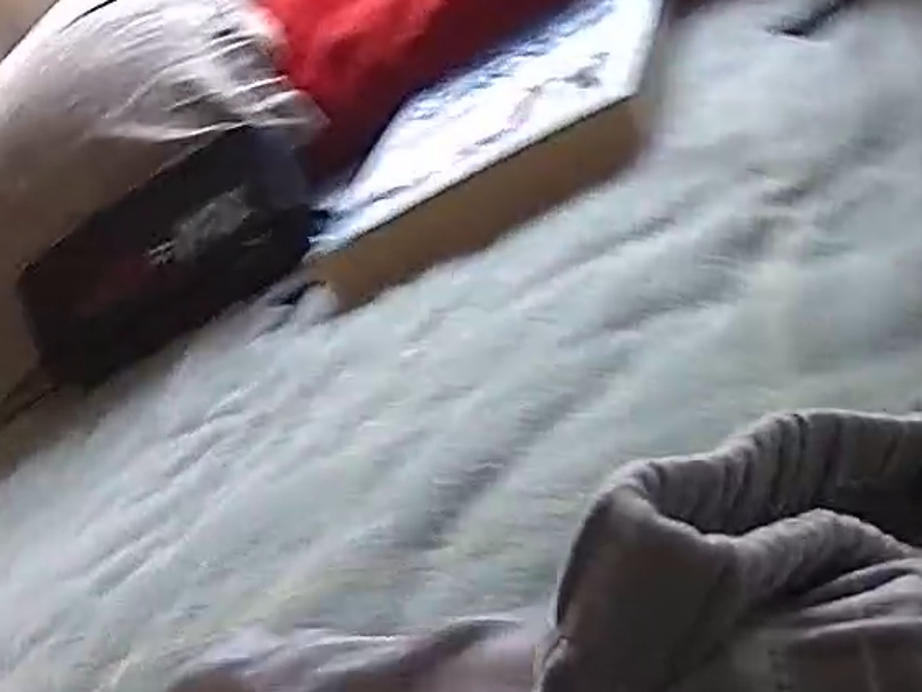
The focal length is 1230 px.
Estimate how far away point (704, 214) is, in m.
0.44
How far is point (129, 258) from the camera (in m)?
0.69
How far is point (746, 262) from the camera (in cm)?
39.1
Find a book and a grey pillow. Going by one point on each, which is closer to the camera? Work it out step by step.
Book: at (539, 119), depth ≈ 56.8 cm
Grey pillow: at (165, 51), depth ≈ 78.5 cm
Comparison: 56.8 < 78.5
Closer to the camera: book
